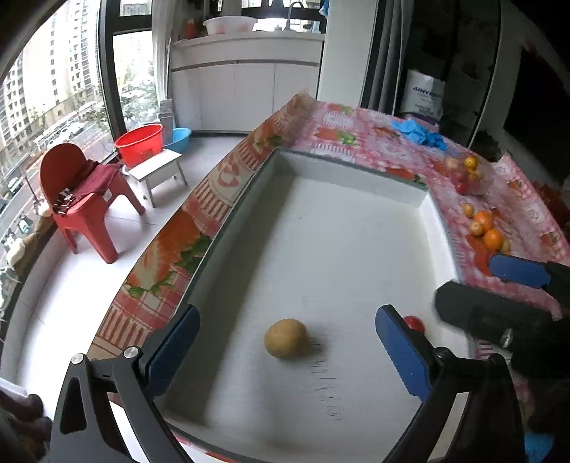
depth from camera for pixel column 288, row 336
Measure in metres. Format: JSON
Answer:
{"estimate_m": 0.121}
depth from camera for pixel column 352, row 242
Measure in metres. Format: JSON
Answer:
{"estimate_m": 0.208}
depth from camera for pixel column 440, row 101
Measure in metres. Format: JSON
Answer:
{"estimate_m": 0.954}
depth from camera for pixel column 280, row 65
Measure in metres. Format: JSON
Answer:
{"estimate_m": 1.073}
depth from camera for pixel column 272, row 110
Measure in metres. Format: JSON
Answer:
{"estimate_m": 1.339}
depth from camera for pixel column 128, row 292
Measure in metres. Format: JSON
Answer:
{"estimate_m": 0.123}
